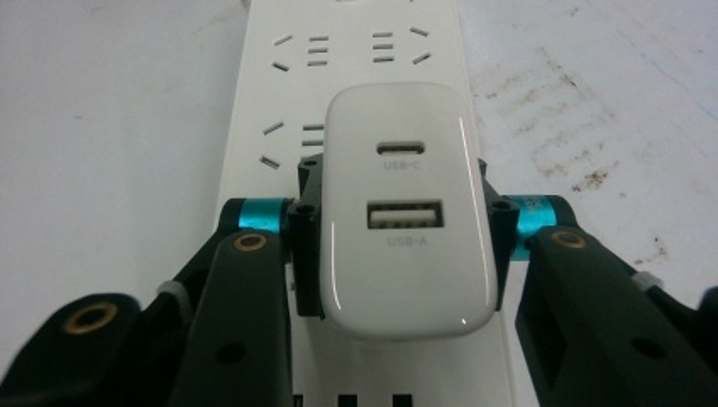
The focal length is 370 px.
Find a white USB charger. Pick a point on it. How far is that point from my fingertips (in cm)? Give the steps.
Where the fingertips would meet: pixel (387, 224), depth ≈ 11.2 cm
White USB charger: pixel (405, 221), depth ≈ 7.9 cm
Forward = object depth − fingertip depth = 7.9 − 11.2 = -3.3 cm
Right of the fingertips ≈ 0.1 cm
Down from the fingertips ≈ -0.3 cm
Total distance = √(forward² + right² + down²) = √((-3.3)² + 0.1² + (-0.3)²) = 3.3 cm
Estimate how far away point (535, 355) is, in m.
0.07
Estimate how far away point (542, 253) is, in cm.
7.2
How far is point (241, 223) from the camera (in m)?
0.09
